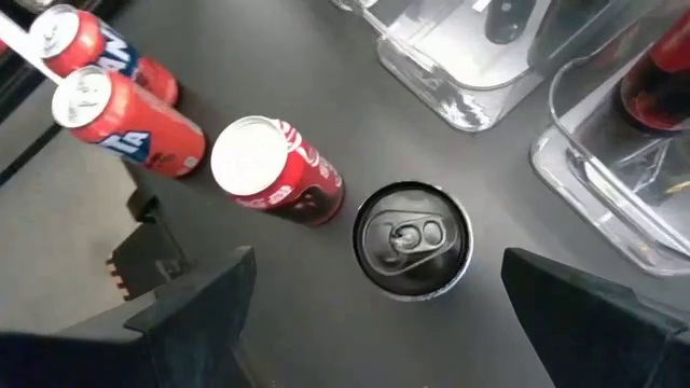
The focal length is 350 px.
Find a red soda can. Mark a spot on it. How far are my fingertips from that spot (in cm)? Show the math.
Where the fingertips would meet: at (379, 256), depth ≈ 10.9 cm
Red soda can: at (278, 178), depth ≈ 22.2 cm
Forward = object depth − fingertip depth = 22.2 − 10.9 = 11.3 cm
Right of the fingertips ≈ -5.3 cm
Down from the fingertips ≈ -3.0 cm
Distance = √(forward² + right² + down²) = √(11.3² + (-5.3)² + (-3.0)²) = 12.8 cm
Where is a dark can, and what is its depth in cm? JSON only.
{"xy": [652, 96], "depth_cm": 24.6}
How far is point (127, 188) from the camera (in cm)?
41.0
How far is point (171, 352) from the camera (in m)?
0.065
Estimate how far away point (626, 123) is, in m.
0.284
